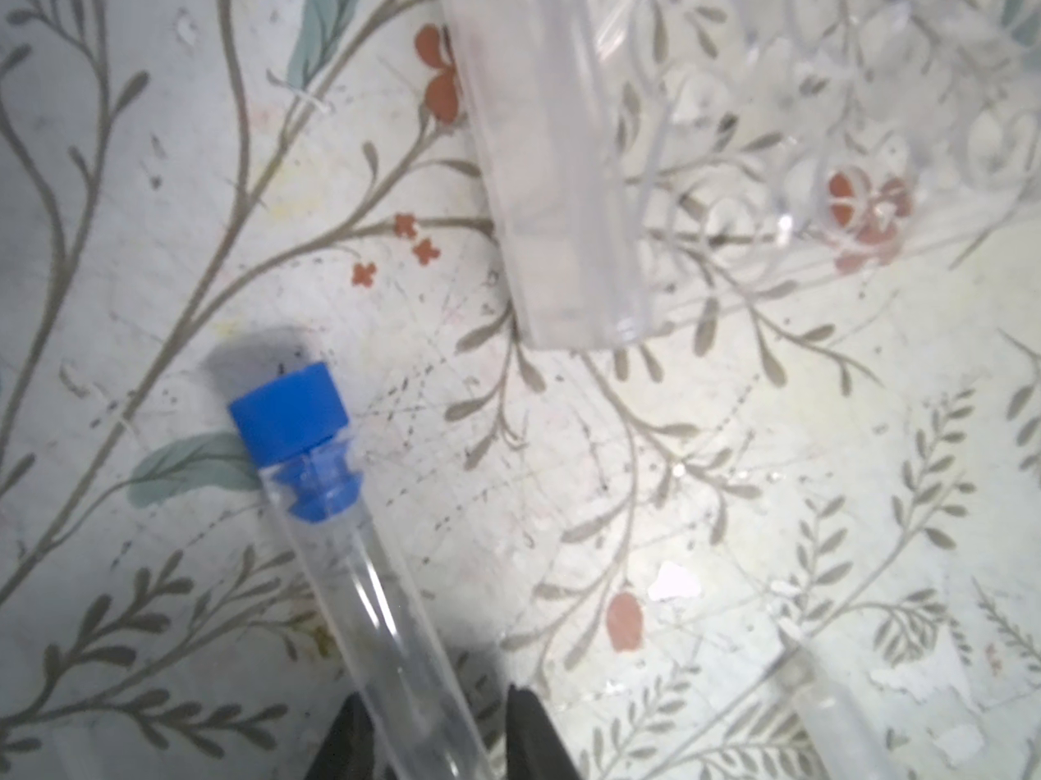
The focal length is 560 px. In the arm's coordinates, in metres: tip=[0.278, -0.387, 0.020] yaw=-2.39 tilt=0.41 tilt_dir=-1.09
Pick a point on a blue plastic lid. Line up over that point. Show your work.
Blue plastic lid: at (287, 416)
Where the gripper would land: (434, 725)
Gap right in the image ≈ -0.022 m
Gap up in the image ≈ 0.051 m
Image right, in the arm's axes = (cos(yaw), sin(yaw)) = (cos(-2.39), sin(-2.39)) = (-0.731, -0.683)
Image up, in the arm's axes = (-sin(yaw), cos(yaw)) = (0.683, -0.731)
Move = gap right * image right + gap up * image up = -0.022 * (-0.731, -0.683) + 0.051 * (0.683, -0.731) = (0.051, -0.022) m
Target = tip + move = (0.278, -0.387) + (0.051, -0.022) = (0.329, -0.409) m
Length of the move = sqrt(0.051^2 + (-0.022)^2) = 0.056 m
Lined up already (within 0.02 m)? 0.056 >= 0.02, so no
